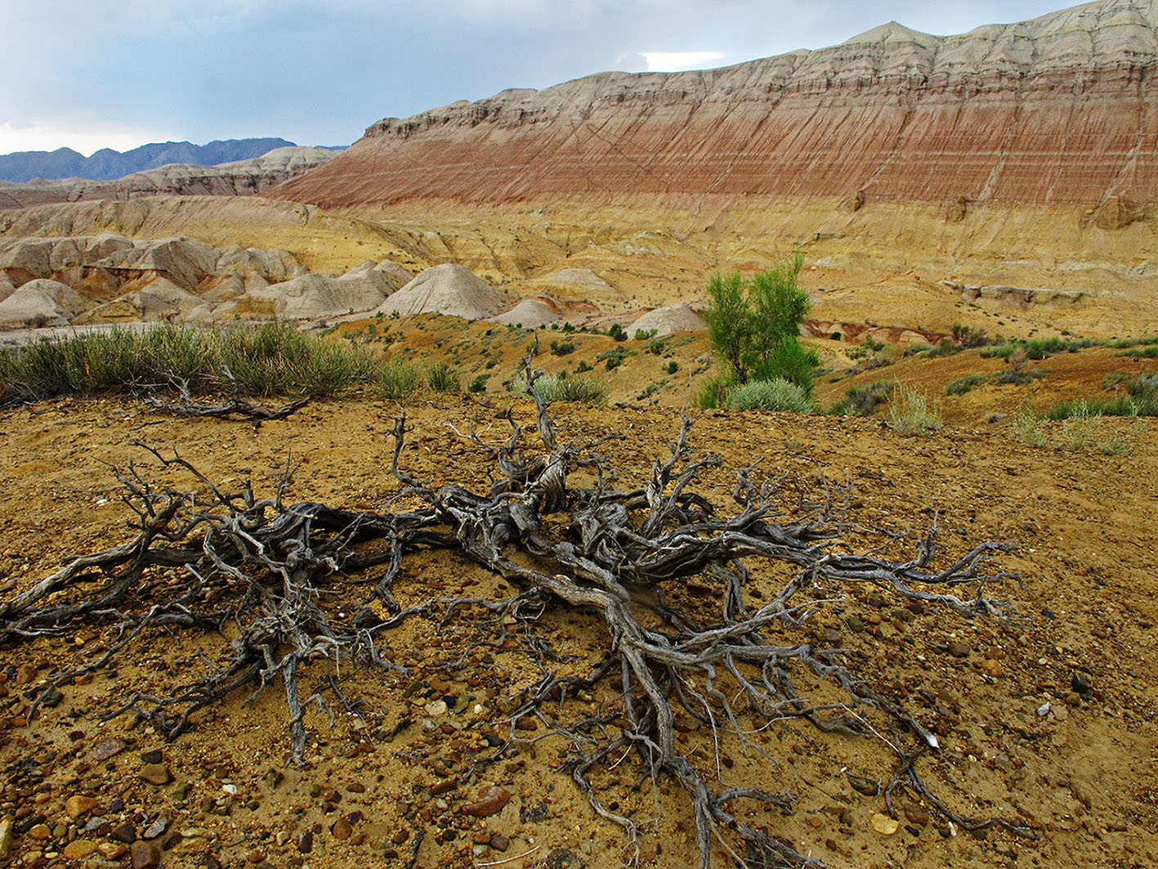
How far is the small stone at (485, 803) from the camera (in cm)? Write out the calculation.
Edge pixels: (467, 815), (504, 787)
Real size ≈ 16.6 cm
Size in pixels = √((504 - 467)² + (815 - 787)²) = 46 px
Focal length ≈ 660 px
Distance = focal length × real size / size in pixels = 660 × 16.6 / 46 = 238.2 cm
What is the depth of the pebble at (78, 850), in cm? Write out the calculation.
Edge pixels: (63, 853), (96, 845)
Real size ≈ 10.8 cm
Size in pixels = √((96 - 63)² + (853 - 845)²) = 34 px
Distance = focal length × real size / size in pixels = 660 × 10.8 / 34 = 209.6 cm
